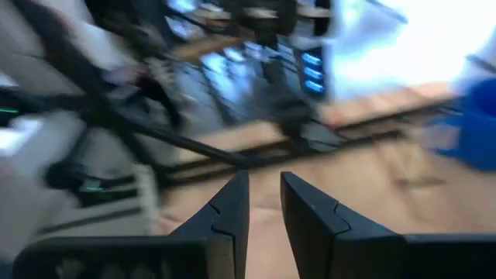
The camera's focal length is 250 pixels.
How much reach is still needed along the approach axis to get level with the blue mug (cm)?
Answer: 18.2 cm.
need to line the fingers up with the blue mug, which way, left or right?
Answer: Right.
